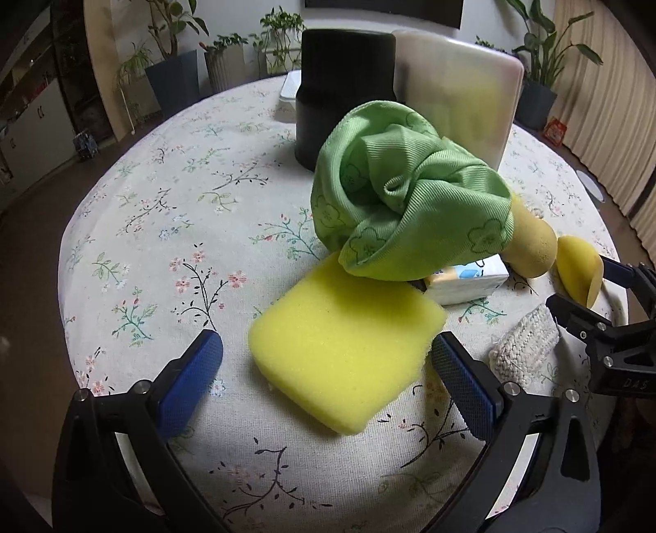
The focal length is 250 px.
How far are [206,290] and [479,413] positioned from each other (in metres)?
0.141

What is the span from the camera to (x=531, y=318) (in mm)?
96

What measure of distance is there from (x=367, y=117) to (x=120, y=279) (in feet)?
0.578

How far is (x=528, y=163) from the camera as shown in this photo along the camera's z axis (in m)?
0.238

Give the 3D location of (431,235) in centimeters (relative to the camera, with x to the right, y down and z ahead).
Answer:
(3.0, -0.8, 6.8)

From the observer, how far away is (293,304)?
3.85 inches

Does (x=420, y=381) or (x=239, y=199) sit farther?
(x=239, y=199)

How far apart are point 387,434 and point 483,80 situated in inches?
8.93

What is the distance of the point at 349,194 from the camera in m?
0.081

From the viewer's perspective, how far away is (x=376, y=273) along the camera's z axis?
0.283 ft

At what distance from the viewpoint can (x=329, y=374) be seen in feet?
0.271

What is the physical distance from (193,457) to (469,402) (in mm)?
117

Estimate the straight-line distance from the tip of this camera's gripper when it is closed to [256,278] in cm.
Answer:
4.6

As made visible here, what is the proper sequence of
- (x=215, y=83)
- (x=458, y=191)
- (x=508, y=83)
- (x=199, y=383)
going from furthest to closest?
(x=215, y=83), (x=508, y=83), (x=199, y=383), (x=458, y=191)

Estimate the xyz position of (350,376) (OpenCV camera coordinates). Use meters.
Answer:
(0.008, 0.040, 0.082)

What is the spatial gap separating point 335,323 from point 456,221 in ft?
0.185

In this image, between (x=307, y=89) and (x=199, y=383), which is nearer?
(x=199, y=383)

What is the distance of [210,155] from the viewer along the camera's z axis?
0.217 meters

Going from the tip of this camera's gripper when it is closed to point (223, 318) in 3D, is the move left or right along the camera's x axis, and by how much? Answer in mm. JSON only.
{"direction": "left", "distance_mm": 53}

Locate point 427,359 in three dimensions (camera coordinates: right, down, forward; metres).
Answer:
(0.048, 0.046, 0.108)

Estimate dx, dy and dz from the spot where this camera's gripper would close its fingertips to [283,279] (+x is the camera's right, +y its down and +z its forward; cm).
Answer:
(-2.3, -2.6, 0.5)

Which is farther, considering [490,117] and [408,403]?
[490,117]

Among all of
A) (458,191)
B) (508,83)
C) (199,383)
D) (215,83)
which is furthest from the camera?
(215,83)

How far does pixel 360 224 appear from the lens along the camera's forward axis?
0.078 metres

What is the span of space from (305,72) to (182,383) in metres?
0.199

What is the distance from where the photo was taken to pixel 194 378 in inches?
3.21

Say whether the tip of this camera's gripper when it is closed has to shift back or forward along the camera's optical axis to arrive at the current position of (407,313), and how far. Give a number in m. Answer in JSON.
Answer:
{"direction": "back", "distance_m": 0.032}
